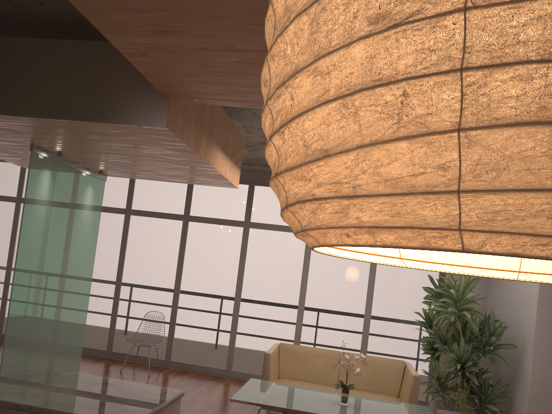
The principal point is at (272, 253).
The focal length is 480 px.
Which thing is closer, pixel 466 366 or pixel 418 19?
pixel 418 19

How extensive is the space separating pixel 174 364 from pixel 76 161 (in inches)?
153

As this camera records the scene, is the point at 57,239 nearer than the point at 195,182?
Yes

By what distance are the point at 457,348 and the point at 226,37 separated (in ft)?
14.8

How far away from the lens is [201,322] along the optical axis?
763 centimetres

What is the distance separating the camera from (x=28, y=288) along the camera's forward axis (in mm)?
4438

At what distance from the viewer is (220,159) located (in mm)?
4535

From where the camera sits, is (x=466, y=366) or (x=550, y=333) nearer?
(x=550, y=333)

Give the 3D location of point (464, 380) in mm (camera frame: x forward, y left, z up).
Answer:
(5927, -2396, -1583)

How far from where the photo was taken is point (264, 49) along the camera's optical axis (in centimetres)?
228

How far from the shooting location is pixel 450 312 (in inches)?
219

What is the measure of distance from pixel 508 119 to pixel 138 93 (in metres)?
3.37

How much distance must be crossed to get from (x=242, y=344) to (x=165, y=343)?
4.19 feet

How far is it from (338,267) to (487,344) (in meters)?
2.59

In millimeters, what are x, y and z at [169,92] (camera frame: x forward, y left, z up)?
(3027, 655, 1023)

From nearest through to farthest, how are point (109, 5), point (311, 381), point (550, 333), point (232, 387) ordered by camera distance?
point (109, 5) → point (550, 333) → point (311, 381) → point (232, 387)

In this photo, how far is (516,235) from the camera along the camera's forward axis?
0.23 metres

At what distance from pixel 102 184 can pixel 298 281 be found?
330 centimetres

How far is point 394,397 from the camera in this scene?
230 inches

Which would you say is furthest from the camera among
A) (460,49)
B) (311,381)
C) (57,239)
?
(311,381)

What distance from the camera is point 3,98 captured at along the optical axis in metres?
3.42

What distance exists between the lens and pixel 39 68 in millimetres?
3385

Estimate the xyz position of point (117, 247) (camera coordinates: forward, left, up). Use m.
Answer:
(7.93, 2.58, 0.09)
